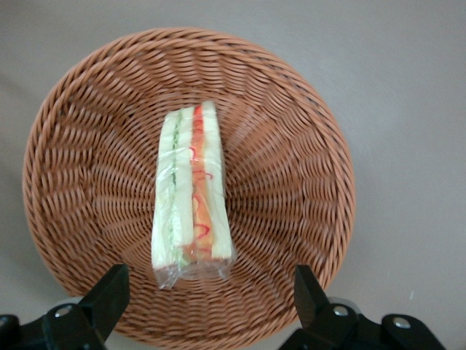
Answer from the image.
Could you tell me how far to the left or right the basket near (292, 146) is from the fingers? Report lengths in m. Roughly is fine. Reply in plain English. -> Relative to the jaws, the side-to-side position of the basket near (292, 146) is 0.07 m right.
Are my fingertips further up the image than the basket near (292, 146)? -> No.
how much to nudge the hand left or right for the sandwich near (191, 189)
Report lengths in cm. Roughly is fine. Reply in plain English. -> In the left-right direction, the sandwich near (191, 189) is displaced from the claw by 2 cm left.
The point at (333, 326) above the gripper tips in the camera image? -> No.
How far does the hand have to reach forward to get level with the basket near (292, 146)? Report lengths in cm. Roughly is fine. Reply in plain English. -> Only counting the approach direction, the basket near (292, 146) is forward of the fingertip plane by 12 cm.
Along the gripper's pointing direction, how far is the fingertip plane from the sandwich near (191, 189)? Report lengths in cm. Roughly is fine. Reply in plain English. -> The gripper's remaining advance to be level with the sandwich near (191, 189) is 4 cm.
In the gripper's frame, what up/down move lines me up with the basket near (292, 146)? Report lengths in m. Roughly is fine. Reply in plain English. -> The up/down move of the end effector in its own frame that lines it up with the basket near (292, 146) is 0.06 m up.
